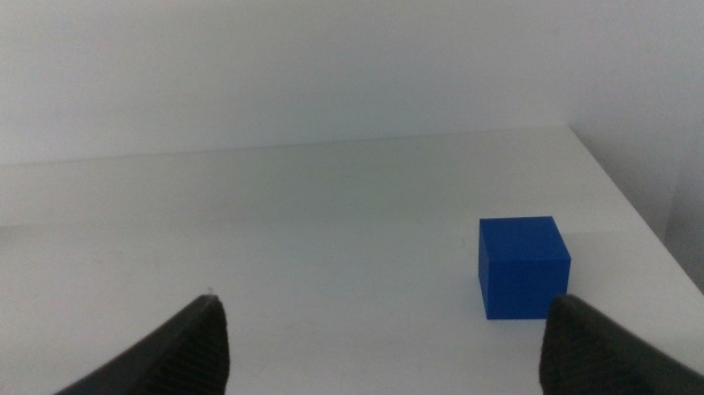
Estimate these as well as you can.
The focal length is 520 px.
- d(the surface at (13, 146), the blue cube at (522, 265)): 0.642m
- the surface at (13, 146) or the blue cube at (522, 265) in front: the blue cube at (522, 265)
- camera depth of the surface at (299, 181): 0.560m
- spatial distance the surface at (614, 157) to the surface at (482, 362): 0.433m
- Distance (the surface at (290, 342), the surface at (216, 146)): 0.368m
